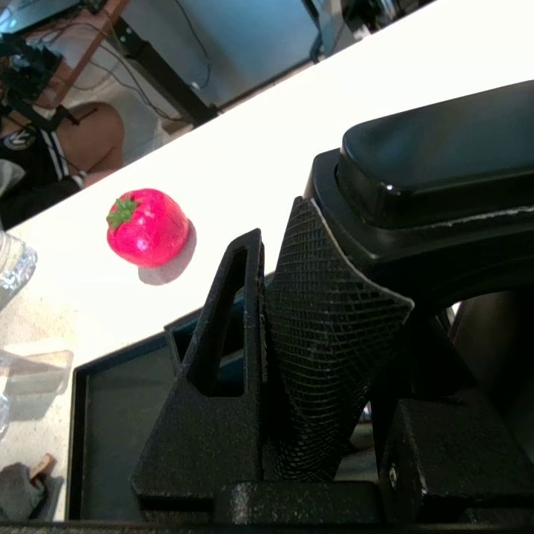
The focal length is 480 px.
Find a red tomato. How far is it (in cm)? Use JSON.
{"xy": [147, 232], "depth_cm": 44.4}
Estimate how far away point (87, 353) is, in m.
0.498
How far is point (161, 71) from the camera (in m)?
1.380
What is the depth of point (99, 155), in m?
1.255
